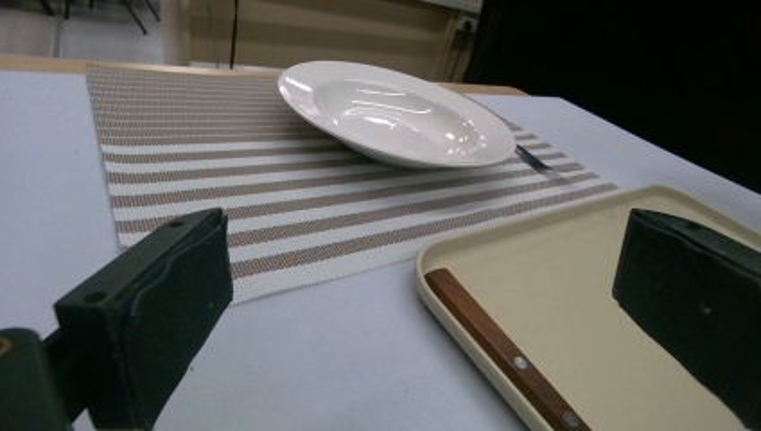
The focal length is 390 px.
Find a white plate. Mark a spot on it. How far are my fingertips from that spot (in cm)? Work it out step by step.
Where the fingertips would meet: at (415, 222), depth ≈ 11.2 cm
White plate: at (413, 124), depth ≈ 39.7 cm
Ahead = object depth - fingertip depth = 39.7 - 11.2 = 28.5 cm
Right of the fingertips ≈ 2.4 cm
Down from the fingertips ≈ -9.5 cm
Total distance = sqrt(ahead^2 + right^2 + down^2) = sqrt(28.5^2 + 2.4^2 + (-9.5)^2) = 30.1 cm
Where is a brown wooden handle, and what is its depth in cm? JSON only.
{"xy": [548, 403], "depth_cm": 15.8}
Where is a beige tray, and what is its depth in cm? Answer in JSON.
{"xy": [532, 264], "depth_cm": 25.5}
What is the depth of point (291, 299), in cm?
18.7
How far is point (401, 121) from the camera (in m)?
0.398
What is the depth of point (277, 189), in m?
0.256
